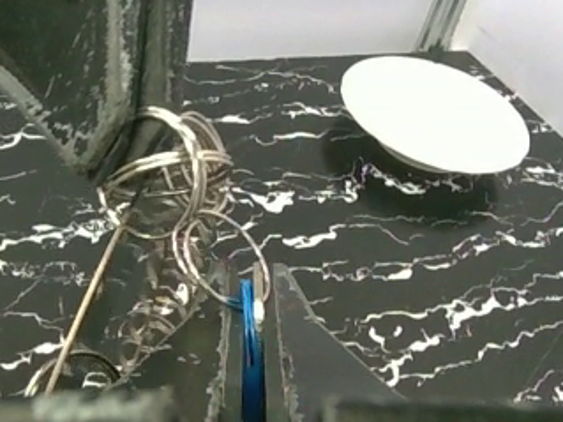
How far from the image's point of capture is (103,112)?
4.49 inches

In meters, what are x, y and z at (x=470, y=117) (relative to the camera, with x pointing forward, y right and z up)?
(0.777, 0.211, 0.105)

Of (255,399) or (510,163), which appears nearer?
(255,399)

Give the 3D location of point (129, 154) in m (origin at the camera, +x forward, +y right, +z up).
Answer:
(0.117, -0.026, 0.010)

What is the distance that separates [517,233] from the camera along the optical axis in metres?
0.681

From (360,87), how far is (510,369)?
0.344 metres

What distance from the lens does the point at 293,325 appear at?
106 mm

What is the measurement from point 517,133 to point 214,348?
2.321 ft

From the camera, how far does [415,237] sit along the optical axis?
0.641 metres

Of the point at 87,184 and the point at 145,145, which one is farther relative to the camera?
the point at 87,184

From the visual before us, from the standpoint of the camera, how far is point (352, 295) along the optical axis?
0.570m

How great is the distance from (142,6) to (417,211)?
1.870 feet

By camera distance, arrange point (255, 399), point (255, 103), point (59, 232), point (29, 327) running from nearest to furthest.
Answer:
point (255, 399), point (29, 327), point (59, 232), point (255, 103)

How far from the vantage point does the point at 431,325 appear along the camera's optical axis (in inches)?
22.29

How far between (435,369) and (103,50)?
46.3 centimetres

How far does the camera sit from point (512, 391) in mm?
536

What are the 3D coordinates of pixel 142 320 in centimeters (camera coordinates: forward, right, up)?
(50.6, -10.2, -8.0)

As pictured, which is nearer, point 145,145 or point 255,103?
point 145,145

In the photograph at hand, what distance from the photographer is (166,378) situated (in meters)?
0.086

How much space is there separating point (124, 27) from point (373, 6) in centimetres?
84.5

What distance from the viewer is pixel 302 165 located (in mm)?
683

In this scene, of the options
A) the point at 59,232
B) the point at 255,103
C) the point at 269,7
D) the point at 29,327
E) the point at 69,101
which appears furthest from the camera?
the point at 269,7

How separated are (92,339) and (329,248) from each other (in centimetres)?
22.0
